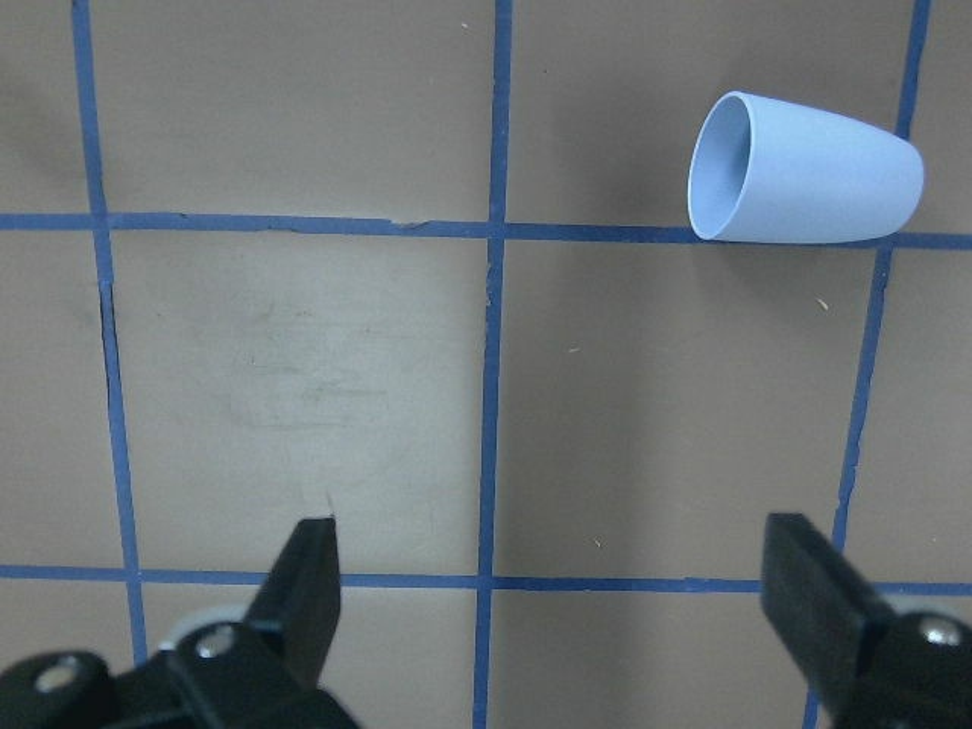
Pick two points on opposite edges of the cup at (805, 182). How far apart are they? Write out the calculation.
Physical span ≈ 6.7 cm
Edge pixels: (802, 242), (810, 108)
Span in the image = √((810 − 802)² + (242 − 108)²) = 134 px
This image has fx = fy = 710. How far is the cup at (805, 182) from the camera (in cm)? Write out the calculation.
Distance = focal length × physical span ÷ span in the image = 710 × 6.7 ÷ 134 = 35.5 cm
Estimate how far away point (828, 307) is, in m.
0.441
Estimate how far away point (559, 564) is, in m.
0.482
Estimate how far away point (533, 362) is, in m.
0.447
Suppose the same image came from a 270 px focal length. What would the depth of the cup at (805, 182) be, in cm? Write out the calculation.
Distance = focal length × physical span ÷ span in the image = 270 × 6.7 ÷ 134 = 13.5 cm
